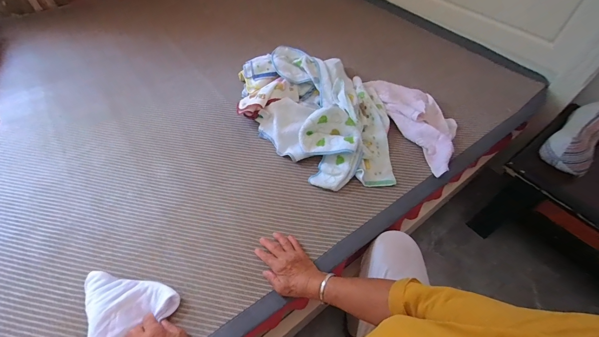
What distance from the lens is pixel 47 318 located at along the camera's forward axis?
0.551m

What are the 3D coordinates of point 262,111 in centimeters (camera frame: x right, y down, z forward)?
(-11.0, -16.9, 83.0)

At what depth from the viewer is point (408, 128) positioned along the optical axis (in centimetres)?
85.3

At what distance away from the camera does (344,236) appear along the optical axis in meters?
0.657

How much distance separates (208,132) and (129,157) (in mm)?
230

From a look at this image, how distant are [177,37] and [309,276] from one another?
1247 mm

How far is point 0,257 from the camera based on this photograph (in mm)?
629

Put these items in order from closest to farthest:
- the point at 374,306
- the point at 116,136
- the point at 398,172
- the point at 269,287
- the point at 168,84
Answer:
the point at 374,306 < the point at 269,287 < the point at 398,172 < the point at 116,136 < the point at 168,84

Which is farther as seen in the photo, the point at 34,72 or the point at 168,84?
the point at 34,72

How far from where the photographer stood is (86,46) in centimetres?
123.4

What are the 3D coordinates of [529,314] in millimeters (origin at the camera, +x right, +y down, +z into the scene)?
(266, 170, 324)

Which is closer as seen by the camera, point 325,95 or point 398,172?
point 398,172

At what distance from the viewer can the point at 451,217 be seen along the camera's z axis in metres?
1.159

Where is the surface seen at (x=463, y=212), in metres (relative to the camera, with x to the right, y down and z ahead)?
(0.665, 0.176, 1.135)

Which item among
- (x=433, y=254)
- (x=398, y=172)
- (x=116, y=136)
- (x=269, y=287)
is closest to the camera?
(x=269, y=287)

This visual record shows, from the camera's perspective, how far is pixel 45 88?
103.6cm

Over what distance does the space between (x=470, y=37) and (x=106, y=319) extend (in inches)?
59.75

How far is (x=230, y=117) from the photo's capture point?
0.900 meters

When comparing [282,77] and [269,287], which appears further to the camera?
[282,77]

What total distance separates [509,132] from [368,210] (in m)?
0.846

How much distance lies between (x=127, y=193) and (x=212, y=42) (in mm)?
811

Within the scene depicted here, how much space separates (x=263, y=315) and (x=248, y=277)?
8.0 centimetres

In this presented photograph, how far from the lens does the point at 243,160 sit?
809mm
